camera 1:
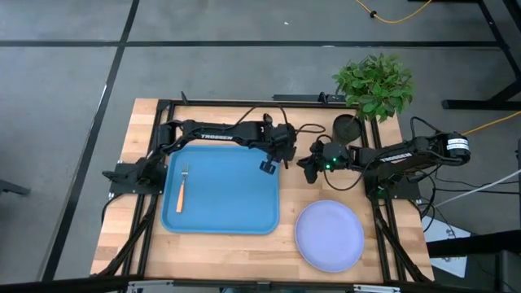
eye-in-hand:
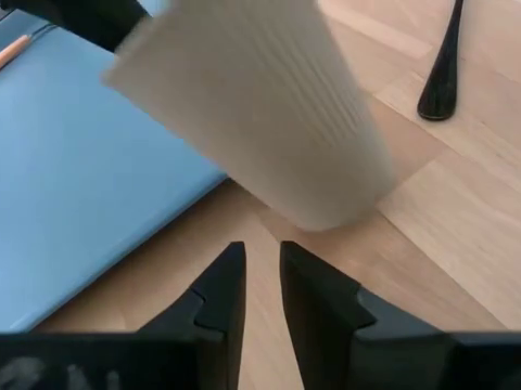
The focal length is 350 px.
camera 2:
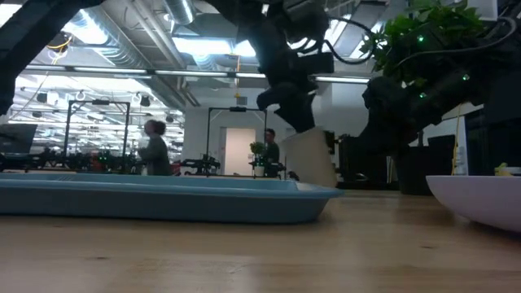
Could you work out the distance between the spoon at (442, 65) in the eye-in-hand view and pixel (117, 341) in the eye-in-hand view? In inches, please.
About 8.3 in.
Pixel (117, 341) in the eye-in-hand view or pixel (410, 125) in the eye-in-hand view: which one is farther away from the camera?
Pixel (410, 125) in the eye-in-hand view.
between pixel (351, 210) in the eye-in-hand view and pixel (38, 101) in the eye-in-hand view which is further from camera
Pixel (38, 101) in the eye-in-hand view.
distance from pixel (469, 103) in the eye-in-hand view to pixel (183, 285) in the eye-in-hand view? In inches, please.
About 6.9 in.
